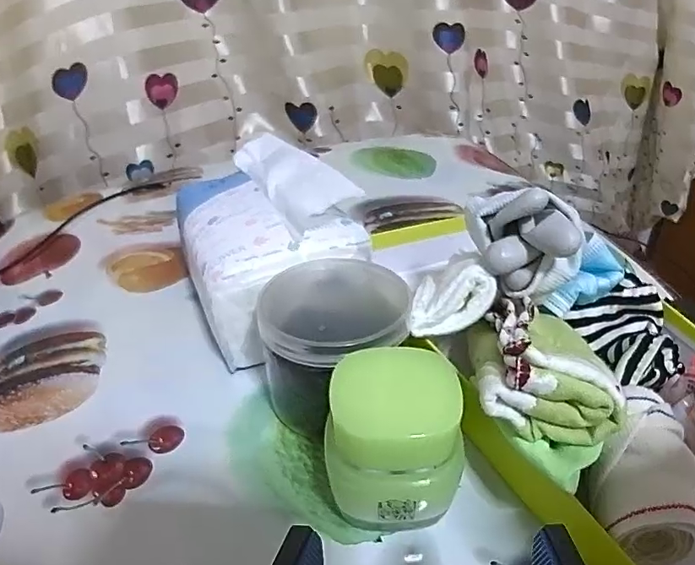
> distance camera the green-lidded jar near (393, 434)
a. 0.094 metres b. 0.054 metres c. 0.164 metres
c
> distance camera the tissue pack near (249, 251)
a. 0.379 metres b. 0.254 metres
b
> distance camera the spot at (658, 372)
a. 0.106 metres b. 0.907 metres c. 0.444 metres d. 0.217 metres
d
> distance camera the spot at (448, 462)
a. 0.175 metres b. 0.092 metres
a
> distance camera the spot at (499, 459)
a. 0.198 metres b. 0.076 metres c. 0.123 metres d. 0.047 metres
a
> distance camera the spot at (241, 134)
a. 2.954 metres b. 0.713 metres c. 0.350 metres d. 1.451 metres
b
